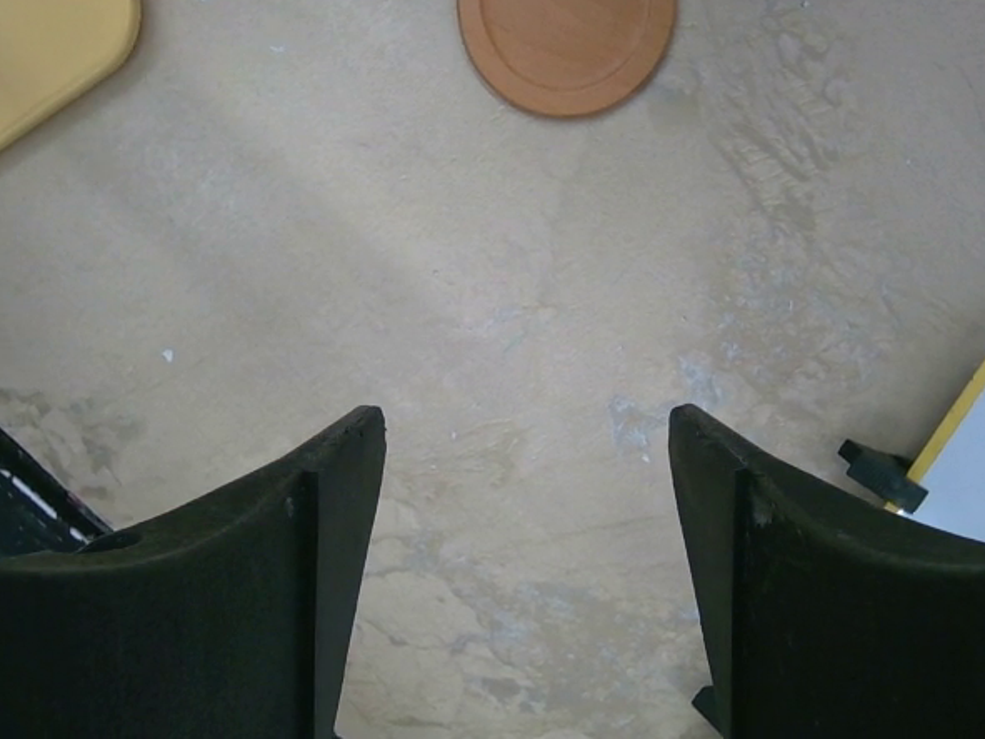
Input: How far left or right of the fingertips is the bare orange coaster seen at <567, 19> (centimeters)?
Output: right 1.6
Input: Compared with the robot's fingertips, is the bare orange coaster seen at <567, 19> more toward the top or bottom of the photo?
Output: top
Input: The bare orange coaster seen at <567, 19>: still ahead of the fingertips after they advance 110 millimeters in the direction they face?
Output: yes
